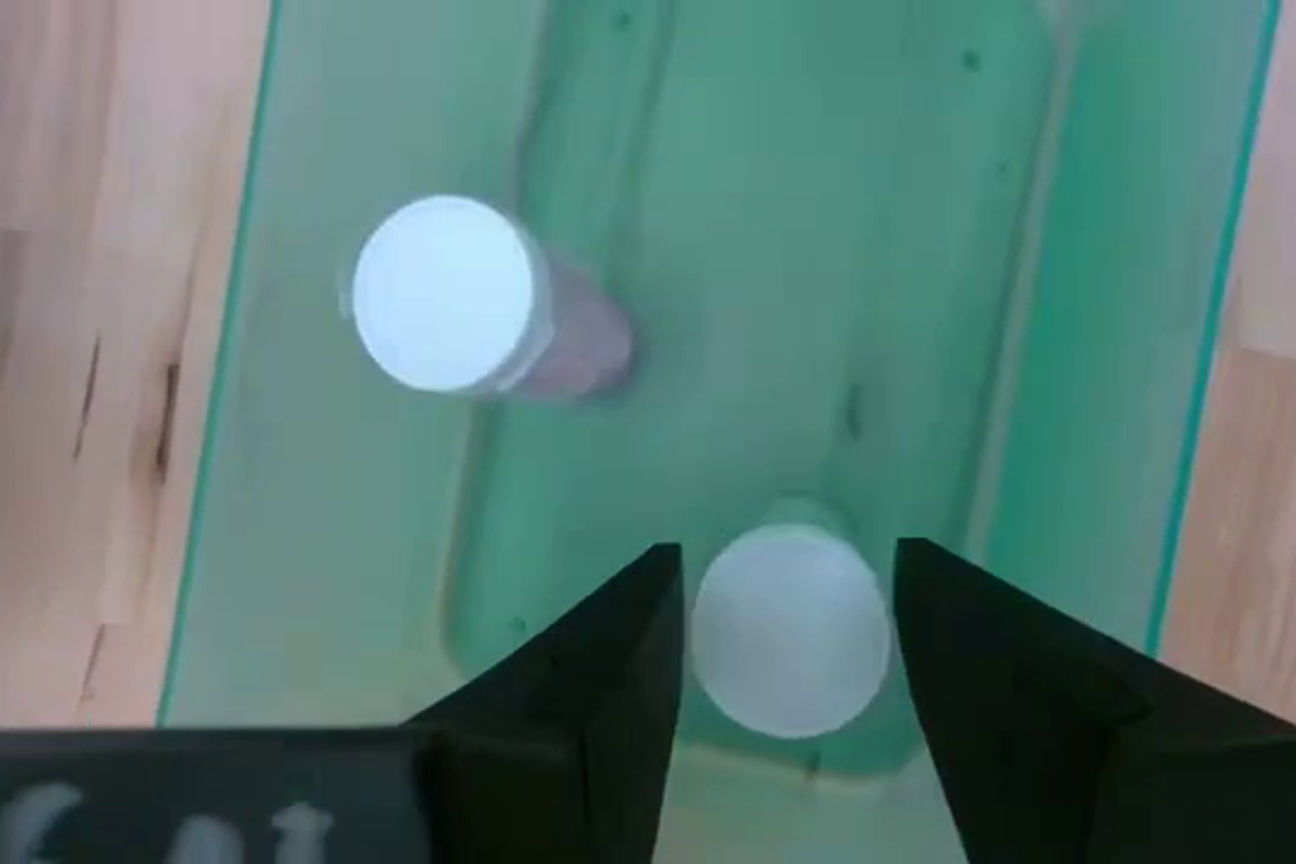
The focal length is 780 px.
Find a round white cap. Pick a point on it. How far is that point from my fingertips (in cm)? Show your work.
Where the fingertips would meet: at (785, 575), depth: about 11.0 cm
Round white cap: at (788, 620), depth: about 9.4 cm
Ahead = object depth - fingertip depth = 9.4 - 11.0 = -1.6 cm
Right of the fingertips: about -0.1 cm
Down from the fingertips: about 0.3 cm
Straight-line distance = sqrt(ahead^2 + right^2 + down^2) = sqrt((-1.6)^2 + (-0.1)^2 + 0.3^2) = 1.6 cm
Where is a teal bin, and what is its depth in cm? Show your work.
Pixel: (889, 200)
Edges: (219, 362), (1208, 362)
Size in pixels = 1208 - 219 = 989 px
True size: about 21.3 cm
Depth = focal length * true size / size in pixels = 780 * 21.3 / 989 = 16.8 cm
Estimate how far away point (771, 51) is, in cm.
16.2
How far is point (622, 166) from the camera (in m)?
0.166
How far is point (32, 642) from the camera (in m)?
0.185
